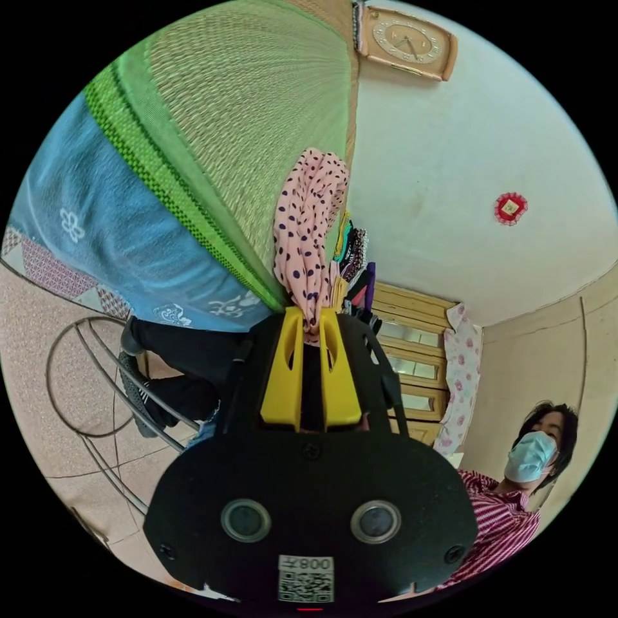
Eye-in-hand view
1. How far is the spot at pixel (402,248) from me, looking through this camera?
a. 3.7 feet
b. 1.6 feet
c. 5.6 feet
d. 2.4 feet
c
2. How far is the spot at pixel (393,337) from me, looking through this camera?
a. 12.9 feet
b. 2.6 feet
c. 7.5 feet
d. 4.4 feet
c
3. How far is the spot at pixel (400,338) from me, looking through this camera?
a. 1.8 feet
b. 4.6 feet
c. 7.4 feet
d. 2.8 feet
c
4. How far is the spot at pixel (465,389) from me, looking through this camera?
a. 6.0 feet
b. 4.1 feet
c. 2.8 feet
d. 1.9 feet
a
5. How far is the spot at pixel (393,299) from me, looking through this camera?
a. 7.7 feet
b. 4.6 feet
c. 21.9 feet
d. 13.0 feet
a
